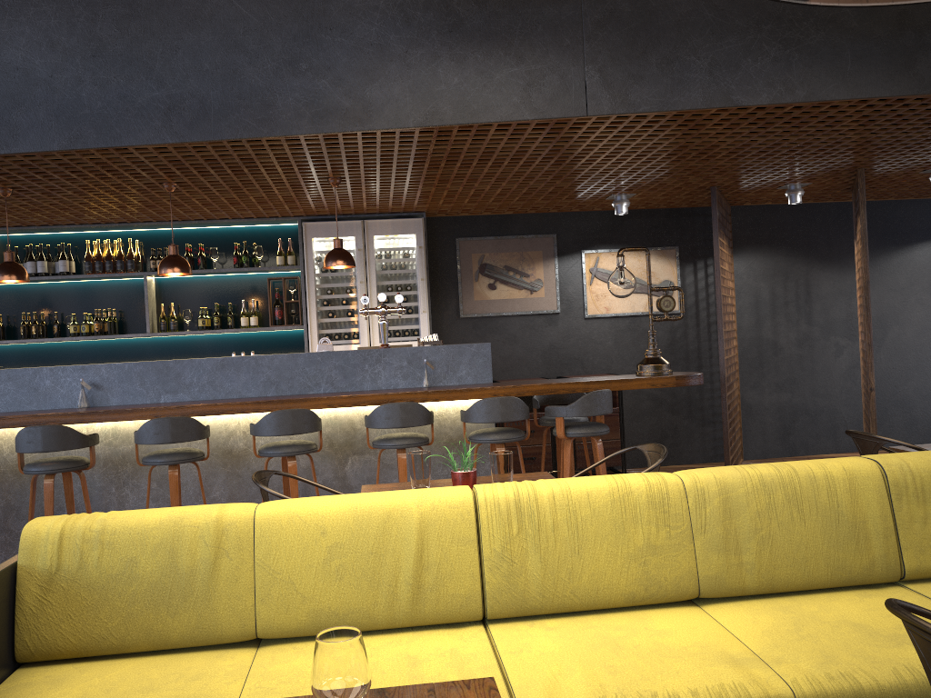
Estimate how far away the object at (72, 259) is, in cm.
769.4
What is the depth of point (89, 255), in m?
7.569
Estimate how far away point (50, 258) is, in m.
7.628
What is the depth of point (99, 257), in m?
7.580
